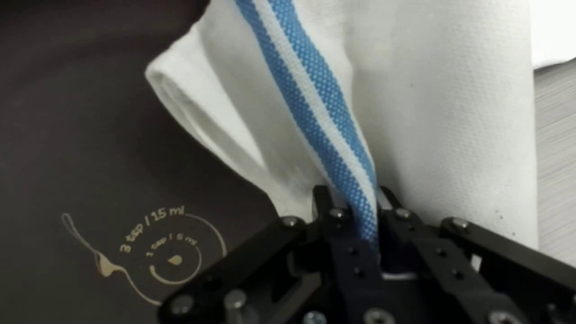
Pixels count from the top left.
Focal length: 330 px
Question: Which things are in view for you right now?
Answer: White cloth with blue stripes, black gripper, dark printed surface, grey surface.

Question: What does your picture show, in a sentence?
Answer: It shows my black gripper holding a white cloth with blue stripes over a dark surface with printed markings.

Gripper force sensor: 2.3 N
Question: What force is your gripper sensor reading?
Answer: My gripper force sensor reads 2.3 N.

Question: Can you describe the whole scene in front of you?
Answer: My black gripper is pinching a white cloth along its blue striped band. The cloth lies over a dark surface printed with pale spoon markings and measurements. A strip of brushed grey surface shows at the right edge.

Question: Quick check: how far is the towel at x=432, y=112 from the spot at pixel x=186, y=196 (mm)?
Answer: approx. 129 mm

